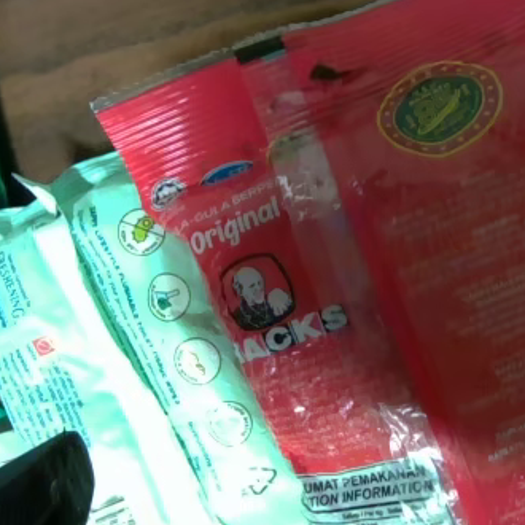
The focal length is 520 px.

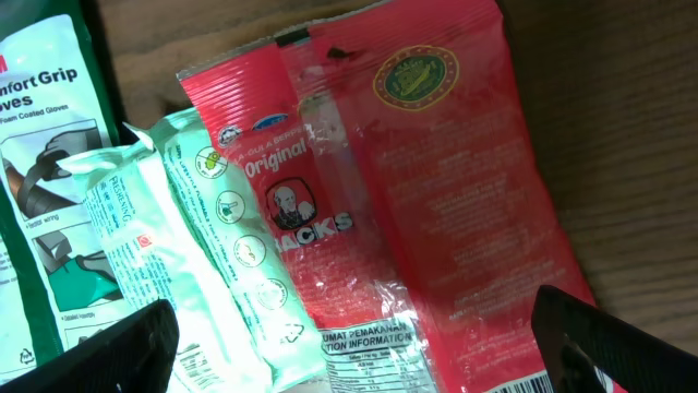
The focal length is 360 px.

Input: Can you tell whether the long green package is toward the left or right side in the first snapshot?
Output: Left
